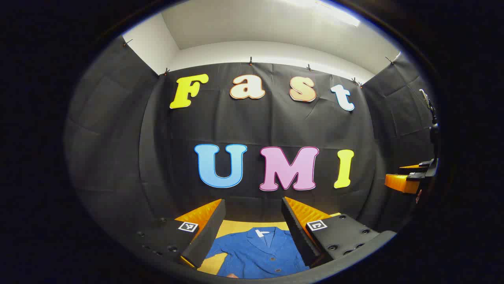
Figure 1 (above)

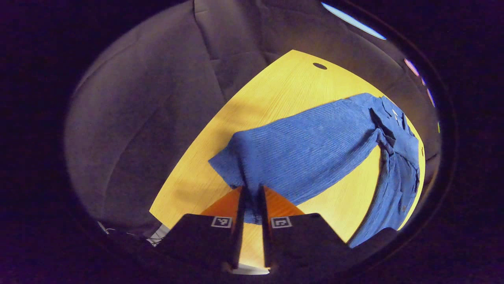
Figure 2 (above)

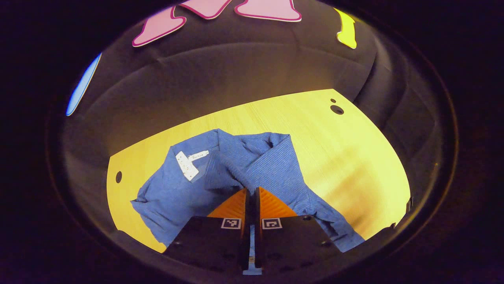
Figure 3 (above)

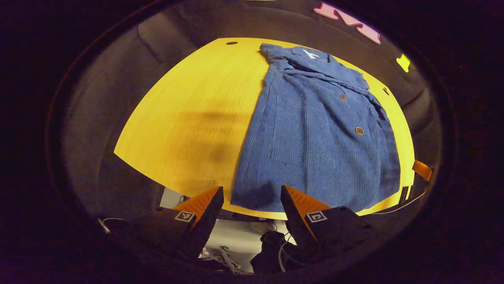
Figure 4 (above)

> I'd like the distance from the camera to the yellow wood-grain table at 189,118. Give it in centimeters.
roughly 21.7 cm
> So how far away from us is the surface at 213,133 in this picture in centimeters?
roughly 20.5 cm
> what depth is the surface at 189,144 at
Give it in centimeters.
roughly 19.7 cm
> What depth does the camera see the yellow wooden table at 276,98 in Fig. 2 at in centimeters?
roughly 22.7 cm
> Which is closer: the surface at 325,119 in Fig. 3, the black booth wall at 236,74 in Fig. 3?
the black booth wall at 236,74 in Fig. 3
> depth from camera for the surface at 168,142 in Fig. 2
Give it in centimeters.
roughly 56.9 cm
